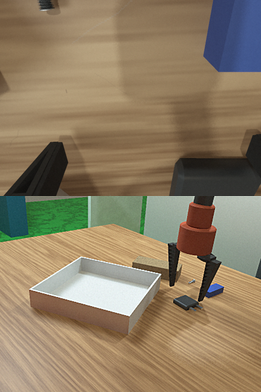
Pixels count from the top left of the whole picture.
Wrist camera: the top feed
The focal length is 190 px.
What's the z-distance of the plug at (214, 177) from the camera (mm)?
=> 92 millimeters
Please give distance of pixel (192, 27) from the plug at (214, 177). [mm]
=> 71 millimeters
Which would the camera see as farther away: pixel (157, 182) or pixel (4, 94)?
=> pixel (157, 182)
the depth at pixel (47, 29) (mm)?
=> 71 millimeters
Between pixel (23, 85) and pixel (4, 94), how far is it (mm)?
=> 10 millimeters
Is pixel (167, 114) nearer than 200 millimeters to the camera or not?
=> yes
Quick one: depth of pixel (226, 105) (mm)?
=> 86 millimeters
